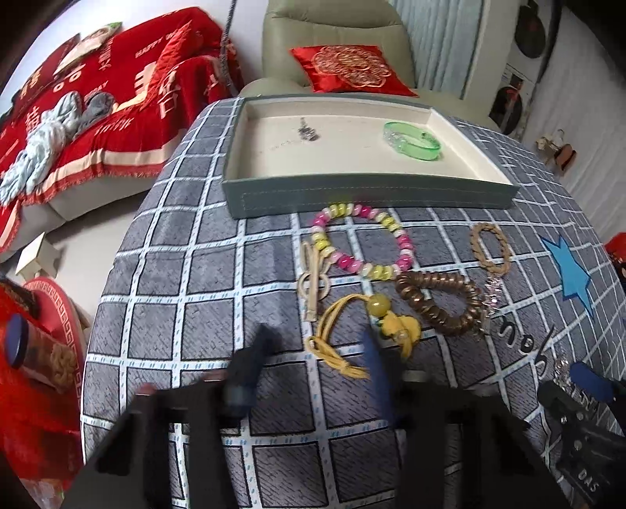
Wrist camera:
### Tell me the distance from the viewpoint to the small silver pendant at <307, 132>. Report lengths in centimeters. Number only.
24.8

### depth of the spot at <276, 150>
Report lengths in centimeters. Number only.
22.6

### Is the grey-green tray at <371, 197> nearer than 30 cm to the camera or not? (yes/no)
Yes

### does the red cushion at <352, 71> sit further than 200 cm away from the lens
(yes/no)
No

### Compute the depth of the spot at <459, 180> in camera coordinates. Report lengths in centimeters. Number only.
16.8

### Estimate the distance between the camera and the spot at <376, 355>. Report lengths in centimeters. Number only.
9.4

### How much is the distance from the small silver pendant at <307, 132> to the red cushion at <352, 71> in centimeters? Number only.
71.6

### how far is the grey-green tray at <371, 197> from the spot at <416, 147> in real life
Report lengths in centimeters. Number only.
11.6

